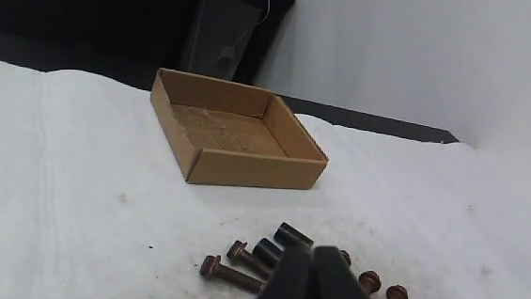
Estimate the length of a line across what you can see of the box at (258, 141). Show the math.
Physical size ≈ 18.3 cm
Edge pixels: (160, 122), (325, 155)
Size in pixels = √((325 − 160)² + (155 − 122)²) = 168 px
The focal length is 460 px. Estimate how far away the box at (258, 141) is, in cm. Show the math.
Depth = focal length × physical size / size in pixels = 460 × 18.3 / 168 = 50.1 cm
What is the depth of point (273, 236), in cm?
42.5
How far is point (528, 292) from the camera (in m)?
0.553
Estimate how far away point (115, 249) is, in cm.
33.0
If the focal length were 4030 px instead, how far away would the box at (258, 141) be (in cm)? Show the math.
Depth = focal length × physical size / size in pixels = 4030 × 18.3 / 168 = 439.0 cm
